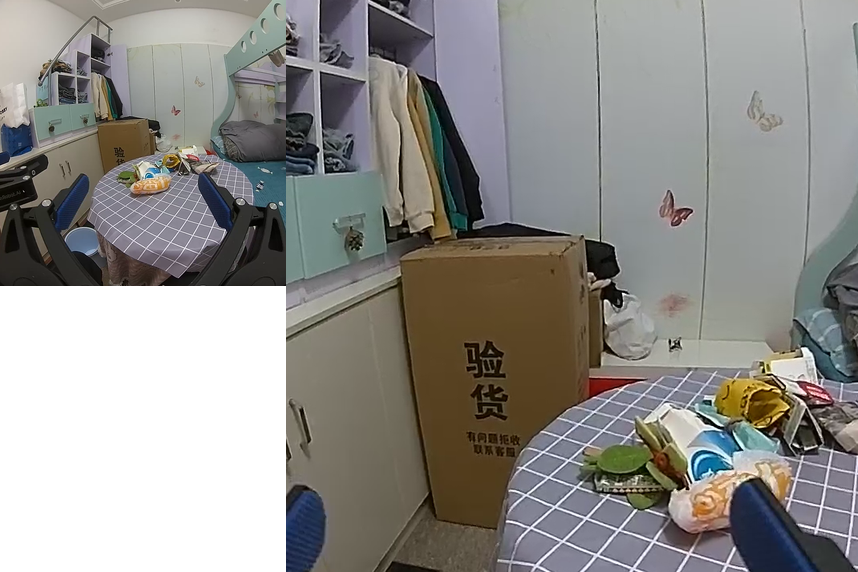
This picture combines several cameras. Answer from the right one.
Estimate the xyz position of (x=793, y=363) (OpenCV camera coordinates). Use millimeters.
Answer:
(320, 103, 652)

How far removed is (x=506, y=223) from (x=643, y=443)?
1.384 metres

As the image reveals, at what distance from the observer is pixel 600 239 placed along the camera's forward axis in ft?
6.064

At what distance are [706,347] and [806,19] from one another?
4.438 ft

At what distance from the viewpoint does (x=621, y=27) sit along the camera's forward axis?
5.477 feet

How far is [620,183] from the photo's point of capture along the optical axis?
5.891ft

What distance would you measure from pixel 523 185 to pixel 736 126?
827mm

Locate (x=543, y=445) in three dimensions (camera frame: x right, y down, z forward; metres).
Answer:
(-0.030, 0.177, 0.532)

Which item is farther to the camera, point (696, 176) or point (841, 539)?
point (696, 176)

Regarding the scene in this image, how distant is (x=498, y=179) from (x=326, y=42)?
2.666 ft

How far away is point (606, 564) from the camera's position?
343mm

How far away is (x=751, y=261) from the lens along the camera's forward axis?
1.783m

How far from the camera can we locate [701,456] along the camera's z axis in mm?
455

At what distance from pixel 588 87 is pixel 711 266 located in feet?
2.621

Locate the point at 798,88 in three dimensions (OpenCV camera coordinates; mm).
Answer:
(858, -760, 1620)

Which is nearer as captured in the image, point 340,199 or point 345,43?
point 340,199

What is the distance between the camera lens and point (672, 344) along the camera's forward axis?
5.859ft

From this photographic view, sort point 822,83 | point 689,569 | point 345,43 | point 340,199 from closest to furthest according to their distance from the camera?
point 689,569 < point 340,199 < point 345,43 < point 822,83

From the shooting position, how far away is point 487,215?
1.806 meters

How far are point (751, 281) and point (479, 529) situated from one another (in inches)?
51.30

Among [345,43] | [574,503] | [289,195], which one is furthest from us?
[345,43]

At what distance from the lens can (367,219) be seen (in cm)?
123.5

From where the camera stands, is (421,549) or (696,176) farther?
(696,176)
